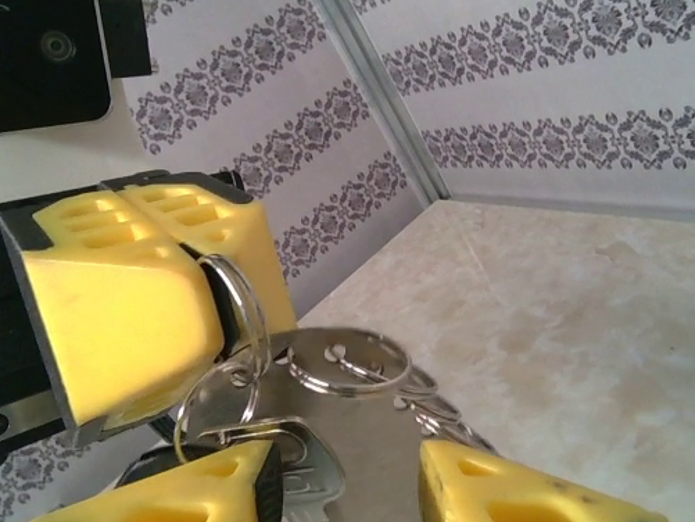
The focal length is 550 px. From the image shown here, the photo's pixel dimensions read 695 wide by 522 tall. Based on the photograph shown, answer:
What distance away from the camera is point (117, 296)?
0.095m

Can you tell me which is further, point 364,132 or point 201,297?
point 364,132

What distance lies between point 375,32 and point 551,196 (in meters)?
0.346

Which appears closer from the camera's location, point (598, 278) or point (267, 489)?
point (267, 489)

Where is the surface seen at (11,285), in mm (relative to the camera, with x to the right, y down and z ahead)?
(-88, 6, 142)

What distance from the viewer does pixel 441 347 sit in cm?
58.6

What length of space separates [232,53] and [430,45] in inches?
10.74

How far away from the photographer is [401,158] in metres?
0.907

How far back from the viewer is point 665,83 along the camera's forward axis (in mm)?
510

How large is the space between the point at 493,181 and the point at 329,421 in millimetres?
747

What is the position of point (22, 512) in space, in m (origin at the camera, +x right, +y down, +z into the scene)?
(-0.430, 0.334, 0.714)

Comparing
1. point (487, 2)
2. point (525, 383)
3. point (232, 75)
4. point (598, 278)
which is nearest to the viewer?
point (525, 383)

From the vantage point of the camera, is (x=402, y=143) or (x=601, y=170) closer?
(x=601, y=170)

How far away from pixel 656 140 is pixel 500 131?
0.700ft

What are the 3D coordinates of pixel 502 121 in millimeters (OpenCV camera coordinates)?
(203, -182, 713)

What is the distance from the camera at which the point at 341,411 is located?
0.112 metres

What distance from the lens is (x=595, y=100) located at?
58.2cm

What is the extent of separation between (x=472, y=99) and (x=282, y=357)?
685 mm

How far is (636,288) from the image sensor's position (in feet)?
1.659

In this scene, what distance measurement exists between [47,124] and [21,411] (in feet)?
0.263

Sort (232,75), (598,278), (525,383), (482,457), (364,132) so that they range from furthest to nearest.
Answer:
(364,132) > (232,75) > (598,278) > (525,383) > (482,457)

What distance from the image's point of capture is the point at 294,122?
0.816m

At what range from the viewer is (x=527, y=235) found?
0.673 metres
